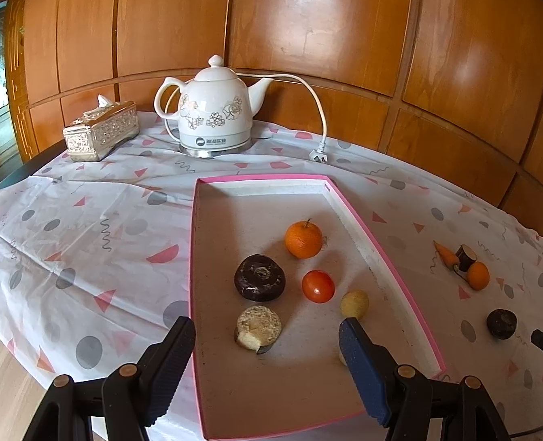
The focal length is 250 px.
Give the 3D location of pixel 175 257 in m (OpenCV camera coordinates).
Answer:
(-0.101, 0.037, 0.247)

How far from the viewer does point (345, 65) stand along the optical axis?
436 mm

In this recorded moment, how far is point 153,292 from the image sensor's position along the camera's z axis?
20.7 cm

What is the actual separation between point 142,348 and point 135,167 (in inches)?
13.64

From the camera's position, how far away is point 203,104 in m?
0.399

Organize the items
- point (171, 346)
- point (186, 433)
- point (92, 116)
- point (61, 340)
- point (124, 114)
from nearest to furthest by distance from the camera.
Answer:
point (171, 346) → point (186, 433) → point (61, 340) → point (92, 116) → point (124, 114)

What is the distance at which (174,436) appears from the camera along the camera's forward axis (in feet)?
0.378

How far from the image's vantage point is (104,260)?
23.1 centimetres

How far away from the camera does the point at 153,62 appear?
0.522m

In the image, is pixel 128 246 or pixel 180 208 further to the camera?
pixel 180 208

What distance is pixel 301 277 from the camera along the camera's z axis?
239mm

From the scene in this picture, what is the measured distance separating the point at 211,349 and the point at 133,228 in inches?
7.51

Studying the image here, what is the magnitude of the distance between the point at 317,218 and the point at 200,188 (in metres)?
0.159

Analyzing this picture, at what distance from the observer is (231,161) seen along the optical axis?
0.430 m

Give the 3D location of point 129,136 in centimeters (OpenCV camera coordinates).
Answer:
(-35.0, -22.3, 52.5)

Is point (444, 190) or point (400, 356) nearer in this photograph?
point (400, 356)
